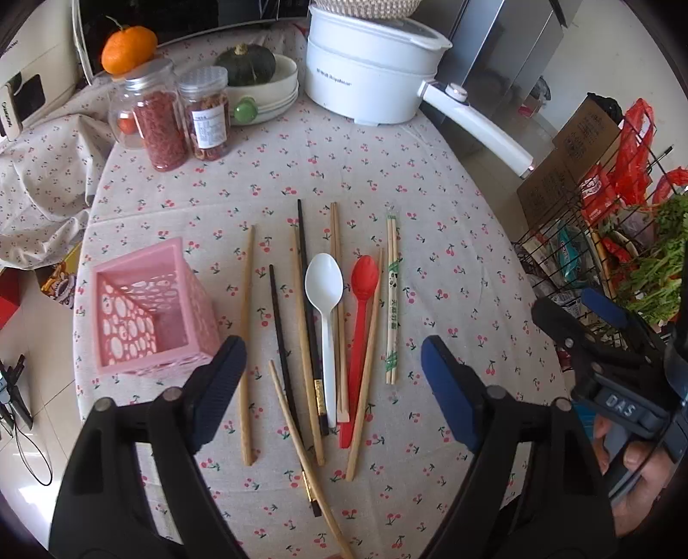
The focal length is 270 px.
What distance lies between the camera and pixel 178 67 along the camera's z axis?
0.326 m

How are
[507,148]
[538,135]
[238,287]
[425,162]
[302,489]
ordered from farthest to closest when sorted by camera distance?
1. [538,135]
2. [425,162]
3. [507,148]
4. [238,287]
5. [302,489]

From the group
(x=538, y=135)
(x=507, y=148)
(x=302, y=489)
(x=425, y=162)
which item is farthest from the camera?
(x=538, y=135)

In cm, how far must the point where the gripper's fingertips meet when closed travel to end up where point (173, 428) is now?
8.9

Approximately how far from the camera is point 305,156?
0.333 metres

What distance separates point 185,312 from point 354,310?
0.161m

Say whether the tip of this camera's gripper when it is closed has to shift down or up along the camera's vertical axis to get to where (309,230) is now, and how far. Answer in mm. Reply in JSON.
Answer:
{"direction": "up", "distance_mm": 78}

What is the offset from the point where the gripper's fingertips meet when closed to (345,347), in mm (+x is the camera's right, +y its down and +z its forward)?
(12, 35, 101)

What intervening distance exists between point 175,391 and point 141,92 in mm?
291

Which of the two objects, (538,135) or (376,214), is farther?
(538,135)

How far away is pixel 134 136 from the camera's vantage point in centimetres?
29.5

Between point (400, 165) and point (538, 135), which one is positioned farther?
point (538, 135)

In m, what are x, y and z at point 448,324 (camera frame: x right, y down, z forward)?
(0.125, 0.059, 0.262)

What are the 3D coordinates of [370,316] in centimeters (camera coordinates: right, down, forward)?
(3.7, 4.5, 25.2)

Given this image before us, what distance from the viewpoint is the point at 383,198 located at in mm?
324

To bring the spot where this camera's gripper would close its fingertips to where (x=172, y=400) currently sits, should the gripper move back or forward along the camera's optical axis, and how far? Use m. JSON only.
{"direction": "back", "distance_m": 0.066}

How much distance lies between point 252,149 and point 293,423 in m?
0.328

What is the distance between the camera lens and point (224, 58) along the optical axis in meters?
0.266

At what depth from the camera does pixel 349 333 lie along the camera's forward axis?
0.242 metres

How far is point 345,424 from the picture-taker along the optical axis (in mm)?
202

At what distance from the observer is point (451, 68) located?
0.389 metres

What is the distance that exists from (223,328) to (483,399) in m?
0.216

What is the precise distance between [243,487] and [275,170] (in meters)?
0.348

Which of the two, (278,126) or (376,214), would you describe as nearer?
(376,214)

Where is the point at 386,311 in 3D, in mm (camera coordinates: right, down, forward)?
(54, 41, 258)

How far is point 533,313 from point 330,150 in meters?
0.320

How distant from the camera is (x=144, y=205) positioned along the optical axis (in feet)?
0.846
